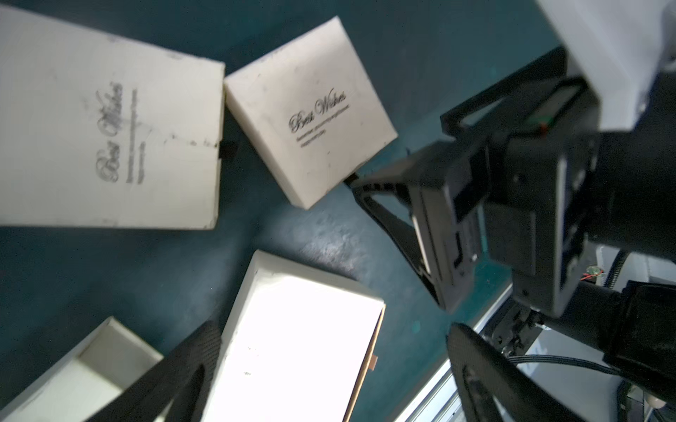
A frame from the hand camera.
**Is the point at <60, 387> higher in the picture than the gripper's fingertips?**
No.

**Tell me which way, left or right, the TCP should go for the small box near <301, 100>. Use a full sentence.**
Relative to the gripper, the small box near <301, 100> is on the left.

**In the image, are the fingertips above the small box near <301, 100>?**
No.

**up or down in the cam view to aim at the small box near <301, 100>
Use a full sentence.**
Aiming the end effector at the small box near <301, 100> requires, in the camera image, a move up.

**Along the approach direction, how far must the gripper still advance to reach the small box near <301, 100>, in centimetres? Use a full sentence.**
In the pointing direction, the distance still to close between the jaws and the small box near <301, 100> is 8.0 cm.

